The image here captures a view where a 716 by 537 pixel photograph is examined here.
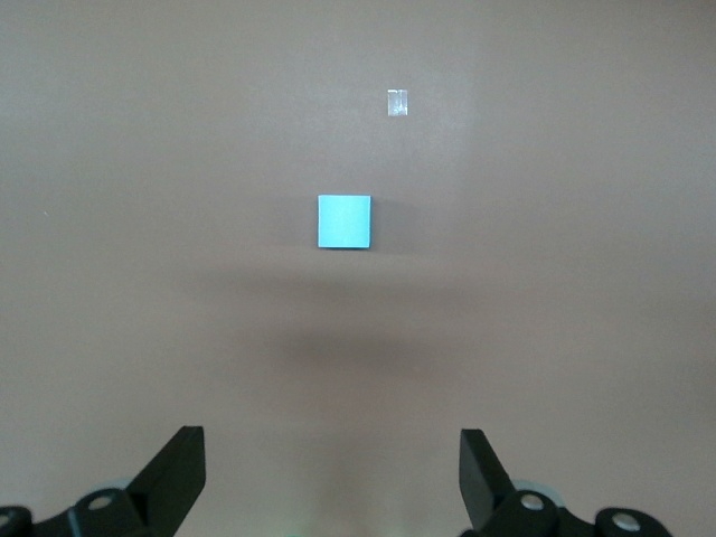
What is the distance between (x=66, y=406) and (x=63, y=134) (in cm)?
38.0

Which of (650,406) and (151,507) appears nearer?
(151,507)

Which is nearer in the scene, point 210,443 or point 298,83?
point 298,83

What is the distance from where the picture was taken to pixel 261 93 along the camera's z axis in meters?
0.532

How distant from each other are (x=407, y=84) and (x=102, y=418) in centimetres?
62.7

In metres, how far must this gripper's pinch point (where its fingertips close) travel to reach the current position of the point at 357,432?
0.487

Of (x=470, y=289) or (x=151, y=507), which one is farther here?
(x=470, y=289)

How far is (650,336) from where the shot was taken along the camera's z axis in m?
0.586

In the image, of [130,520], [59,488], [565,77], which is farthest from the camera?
[59,488]

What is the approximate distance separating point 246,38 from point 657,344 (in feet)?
2.185

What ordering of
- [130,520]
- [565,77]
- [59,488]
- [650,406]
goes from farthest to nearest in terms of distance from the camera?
[59,488]
[650,406]
[565,77]
[130,520]

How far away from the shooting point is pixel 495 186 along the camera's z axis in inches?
21.64

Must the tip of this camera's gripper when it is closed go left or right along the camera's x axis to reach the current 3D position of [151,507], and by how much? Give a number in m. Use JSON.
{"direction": "left", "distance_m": 0.046}

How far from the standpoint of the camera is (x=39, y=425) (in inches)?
24.73

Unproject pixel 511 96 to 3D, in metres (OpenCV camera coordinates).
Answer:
(0.184, -0.216, 0.527)

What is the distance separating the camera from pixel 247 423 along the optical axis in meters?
0.622

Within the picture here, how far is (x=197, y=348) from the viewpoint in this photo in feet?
1.969

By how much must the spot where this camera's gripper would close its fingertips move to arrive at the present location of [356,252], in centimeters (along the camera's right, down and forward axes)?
(0.4, -9.0, 40.5)

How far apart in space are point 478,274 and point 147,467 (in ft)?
1.649

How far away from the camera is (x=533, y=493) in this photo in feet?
0.358

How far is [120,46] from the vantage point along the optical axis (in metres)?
0.522

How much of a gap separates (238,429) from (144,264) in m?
0.266

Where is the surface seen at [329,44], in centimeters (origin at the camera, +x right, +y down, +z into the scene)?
(-3.9, -27.6, 51.8)

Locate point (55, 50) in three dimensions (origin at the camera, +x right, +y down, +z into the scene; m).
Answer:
(-0.373, -0.271, 0.525)

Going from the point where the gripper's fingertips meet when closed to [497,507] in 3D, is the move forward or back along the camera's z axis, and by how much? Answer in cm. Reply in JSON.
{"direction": "back", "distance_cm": 5.3}

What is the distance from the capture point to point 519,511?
101 mm

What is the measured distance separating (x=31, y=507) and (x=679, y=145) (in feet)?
3.412
